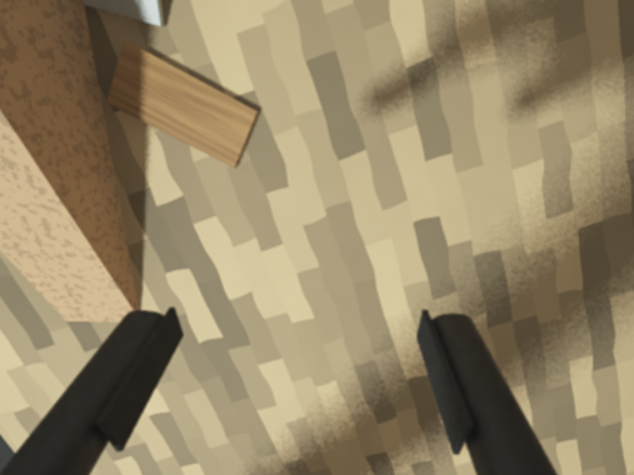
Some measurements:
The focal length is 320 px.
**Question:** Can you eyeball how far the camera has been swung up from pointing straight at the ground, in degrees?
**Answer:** 12°

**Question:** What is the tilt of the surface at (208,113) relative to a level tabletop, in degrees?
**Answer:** 0°

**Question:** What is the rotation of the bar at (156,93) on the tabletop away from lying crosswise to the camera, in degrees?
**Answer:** 27°

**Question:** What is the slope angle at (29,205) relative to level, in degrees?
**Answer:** 27°

